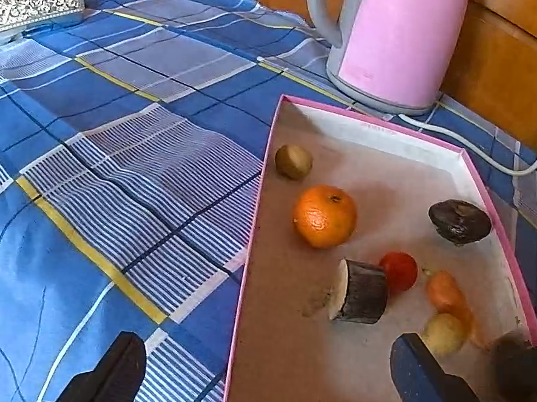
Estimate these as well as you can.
Tell me how wide the round fruit at 325,212 is. Use cm. Use a full sentence.
Width-wise, the round fruit at 325,212 comes in at 3.8 centimetres.

How far off is the kettle from whoever took this picture? Use cm. Use a full sentence.
Seen from the camera, the kettle lies at a depth of 34.4 centimetres.

